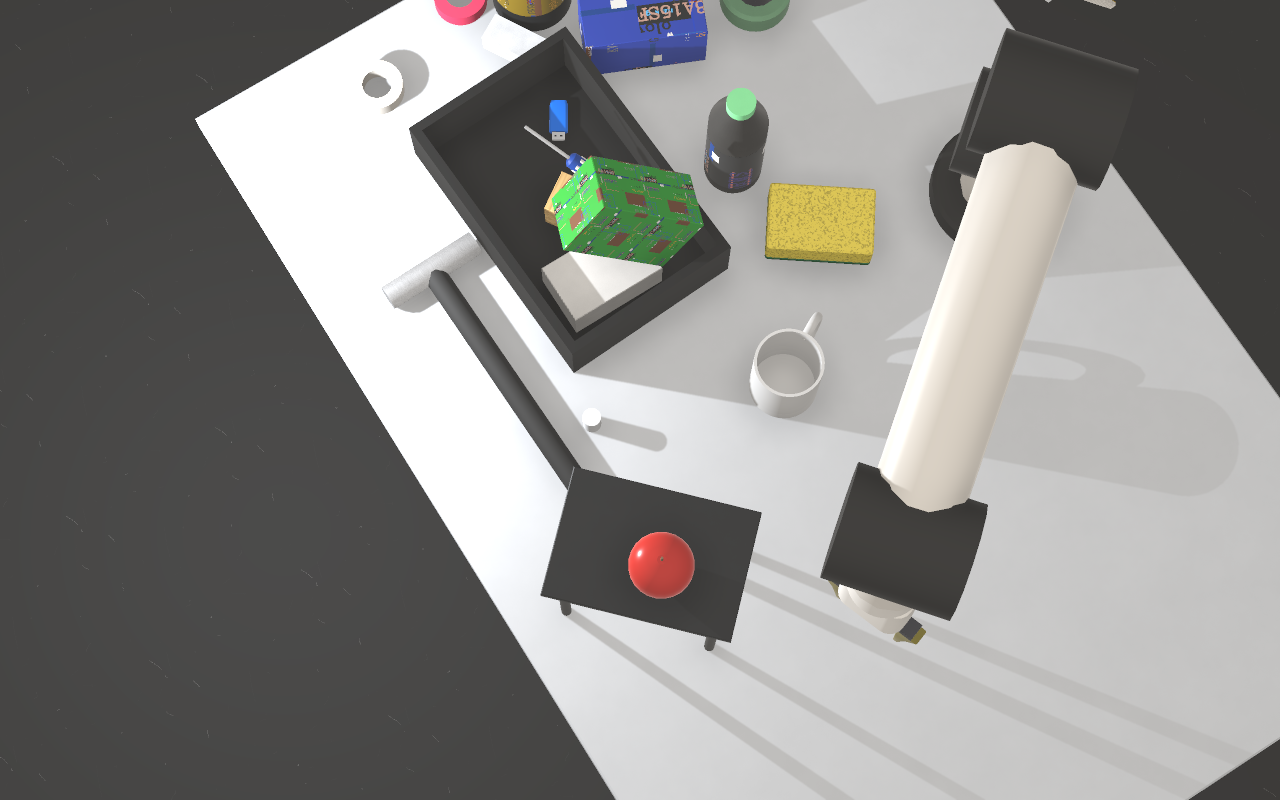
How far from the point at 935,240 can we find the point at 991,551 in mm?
341

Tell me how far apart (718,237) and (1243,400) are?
580 millimetres

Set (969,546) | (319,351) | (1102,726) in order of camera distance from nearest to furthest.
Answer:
(969,546)
(1102,726)
(319,351)

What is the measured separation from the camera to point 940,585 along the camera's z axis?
6.253 feet

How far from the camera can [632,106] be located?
244.5cm

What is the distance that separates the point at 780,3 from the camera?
7.999ft

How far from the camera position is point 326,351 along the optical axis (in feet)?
10.47

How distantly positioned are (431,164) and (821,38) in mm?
454

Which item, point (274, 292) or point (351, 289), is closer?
point (351, 289)

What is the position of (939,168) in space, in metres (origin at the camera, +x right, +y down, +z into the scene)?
(0.318, -0.246, 2.393)

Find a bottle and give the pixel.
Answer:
[735,141]

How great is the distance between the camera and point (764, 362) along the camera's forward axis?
237.1cm

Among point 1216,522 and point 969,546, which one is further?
point 1216,522

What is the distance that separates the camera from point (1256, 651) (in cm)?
230.4

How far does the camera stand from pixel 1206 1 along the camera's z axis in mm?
3333

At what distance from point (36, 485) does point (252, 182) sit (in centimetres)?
90.9

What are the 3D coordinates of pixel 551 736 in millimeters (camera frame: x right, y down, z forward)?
(-120, 458, 3062)

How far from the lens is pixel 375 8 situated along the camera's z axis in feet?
10.90
